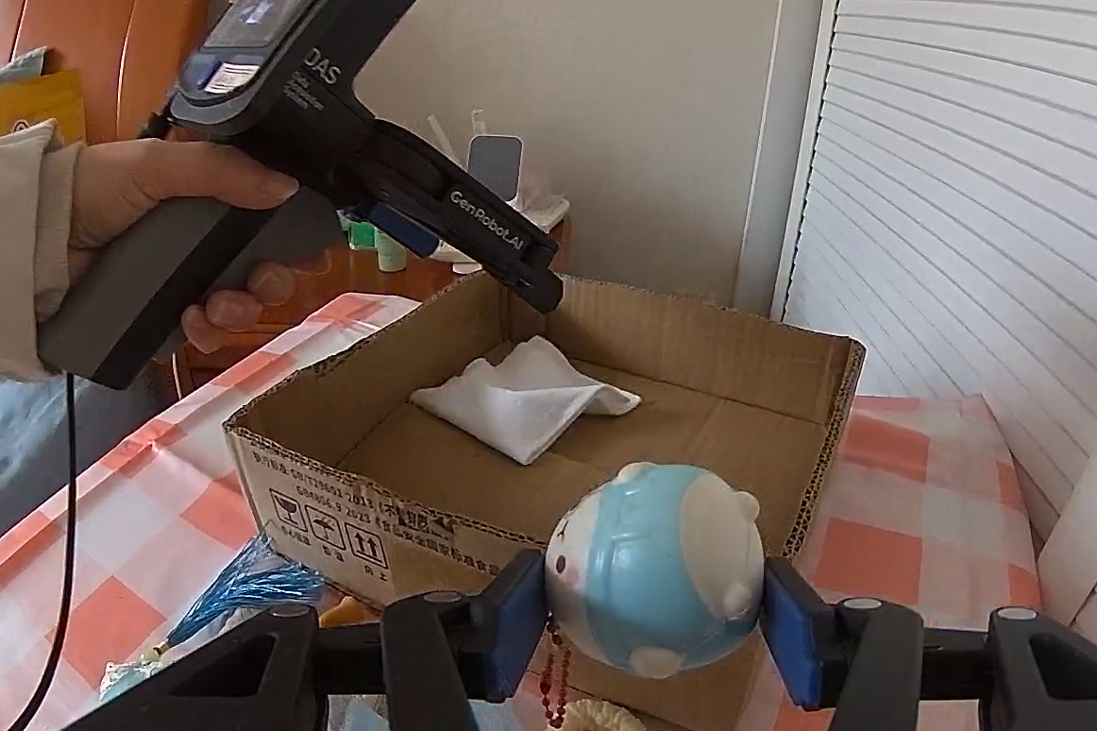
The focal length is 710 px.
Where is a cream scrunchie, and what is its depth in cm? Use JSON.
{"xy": [608, 719], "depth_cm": 25.4}
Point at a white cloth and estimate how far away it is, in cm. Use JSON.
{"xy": [518, 408], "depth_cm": 38.8}
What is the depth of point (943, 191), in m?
0.587
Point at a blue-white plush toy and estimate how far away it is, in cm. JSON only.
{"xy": [655, 561], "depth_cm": 11.7}
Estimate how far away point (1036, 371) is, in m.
0.452
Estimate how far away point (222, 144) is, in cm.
15.9
